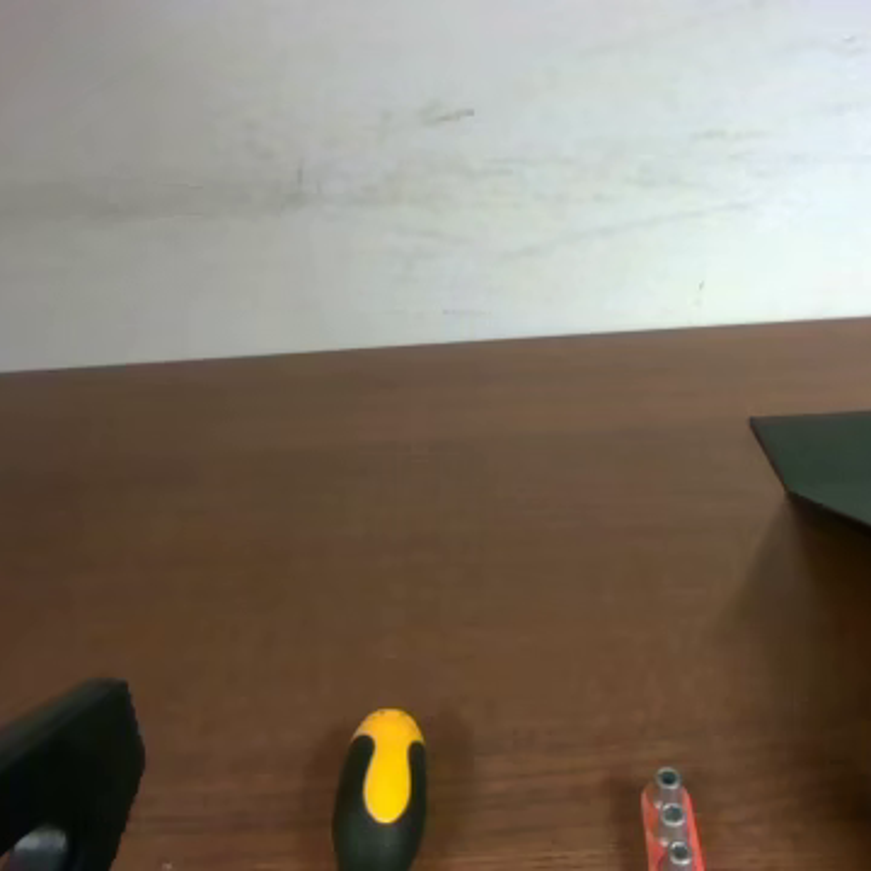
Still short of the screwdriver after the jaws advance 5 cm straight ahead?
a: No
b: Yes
b
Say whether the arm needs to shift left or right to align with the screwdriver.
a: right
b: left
b
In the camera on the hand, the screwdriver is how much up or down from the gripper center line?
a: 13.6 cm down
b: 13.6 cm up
a
